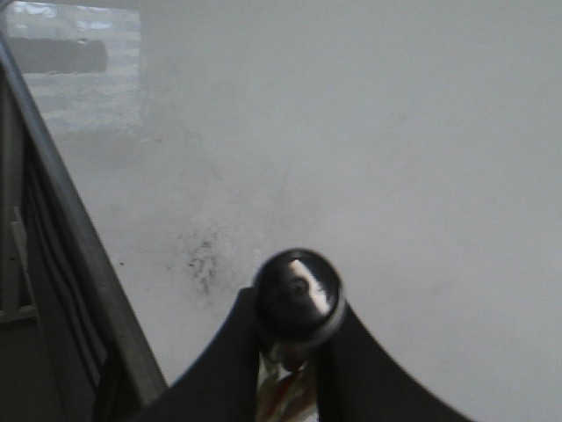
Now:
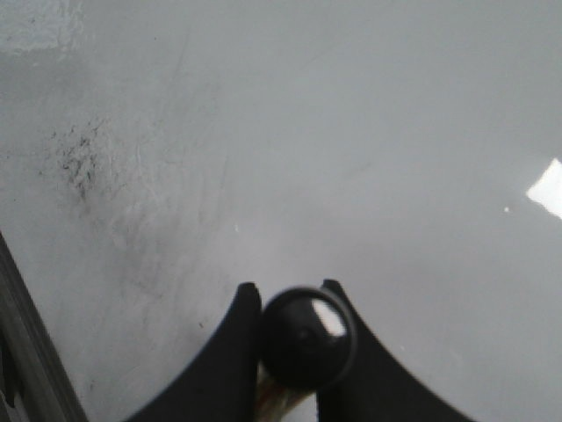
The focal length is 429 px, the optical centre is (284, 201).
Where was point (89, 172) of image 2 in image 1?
[210, 269]
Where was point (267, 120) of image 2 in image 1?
[358, 231]
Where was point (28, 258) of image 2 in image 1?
[159, 340]
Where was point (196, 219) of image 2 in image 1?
hidden
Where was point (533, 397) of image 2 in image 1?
out of view
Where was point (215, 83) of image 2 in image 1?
[314, 201]
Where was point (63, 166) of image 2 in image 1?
[188, 263]
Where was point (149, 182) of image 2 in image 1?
hidden
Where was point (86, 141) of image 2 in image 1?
[207, 243]
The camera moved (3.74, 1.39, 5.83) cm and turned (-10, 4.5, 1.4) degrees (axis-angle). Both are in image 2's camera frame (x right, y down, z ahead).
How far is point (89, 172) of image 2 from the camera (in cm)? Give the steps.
Match in image 1: (210, 269)
Lens distortion: small
Without the rotation = (210, 269) rotated by (10, -4.5, -1.4) degrees = (177, 196)
Shift in x = 177 - 89 = 88 px
Pixels from centre = 177 - 284 = -107 px
Depth = (focal length * move right - pixels from centre * move ahead) / shift = (429 * 3.74 - (-107) * 5.83) / 88 = (1604.46 - (-623.81)) / 88 = 2228.27 / 88 = 25.3 cm
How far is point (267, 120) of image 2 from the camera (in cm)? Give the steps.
Match in image 1: (358, 231)
Lens distortion: small
Without the rotation = (358, 231) rotated by (10, -4.5, -1.4) degrees = (324, 155)
Shift in x = 324 - 267 = 57 px
Pixels from centre = 324 - 284 = 40 px
Depth = (focal length * move right - pixels from centre * move ahead) / shift = (429 * 3.74 - 40 * 5.83) / 57 = (1604.46 - 233.2) / 57 = 1371.26 / 57 = 24.1 cm
